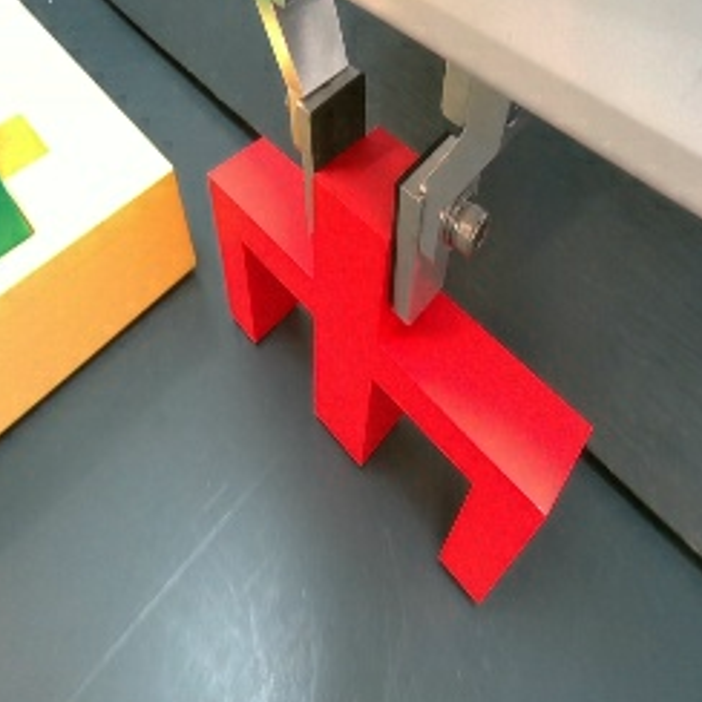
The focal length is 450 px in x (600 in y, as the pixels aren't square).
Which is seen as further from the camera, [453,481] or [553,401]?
[453,481]

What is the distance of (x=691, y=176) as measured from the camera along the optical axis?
61 mm

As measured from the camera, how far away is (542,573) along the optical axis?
0.189 m

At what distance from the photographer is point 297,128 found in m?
0.132

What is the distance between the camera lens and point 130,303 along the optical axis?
0.222m

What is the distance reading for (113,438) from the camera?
20.4cm

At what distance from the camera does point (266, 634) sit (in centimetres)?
17.3

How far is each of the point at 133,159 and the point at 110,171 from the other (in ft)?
0.035

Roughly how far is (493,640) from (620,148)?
156 millimetres

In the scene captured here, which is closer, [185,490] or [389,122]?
[185,490]

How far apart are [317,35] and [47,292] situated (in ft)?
0.458

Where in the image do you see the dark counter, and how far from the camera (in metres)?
(194, 585), 0.179 metres

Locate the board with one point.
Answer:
(61, 254)

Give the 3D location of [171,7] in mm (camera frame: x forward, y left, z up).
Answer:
(322, 131, 188)

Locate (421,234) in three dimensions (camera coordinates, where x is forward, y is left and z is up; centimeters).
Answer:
(11.9, -1.9, 2.3)

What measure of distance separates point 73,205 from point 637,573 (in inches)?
10.62

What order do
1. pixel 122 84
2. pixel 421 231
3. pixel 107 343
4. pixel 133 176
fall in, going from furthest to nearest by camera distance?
1. pixel 122 84
2. pixel 107 343
3. pixel 133 176
4. pixel 421 231

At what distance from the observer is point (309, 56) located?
12.7 cm

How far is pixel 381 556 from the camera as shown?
0.188m
